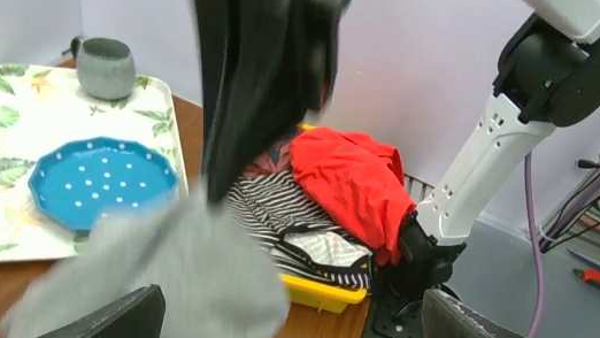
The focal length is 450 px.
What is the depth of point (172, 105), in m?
0.836
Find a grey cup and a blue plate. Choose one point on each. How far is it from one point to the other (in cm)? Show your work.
Grey cup: pixel (105, 62), depth ~ 74.7 cm
Blue plate: pixel (90, 177), depth ~ 65.5 cm
Gap in the image plane ~ 20.4 cm
Depth gap = 74.7 - 65.5 = 9.2 cm
Distance = sqrt(gap in the image plane**2 + depth gap**2) = sqrt(20.4**2 + 9.2**2) = 22.4 cm
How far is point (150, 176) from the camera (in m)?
0.690
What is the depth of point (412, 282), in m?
0.646
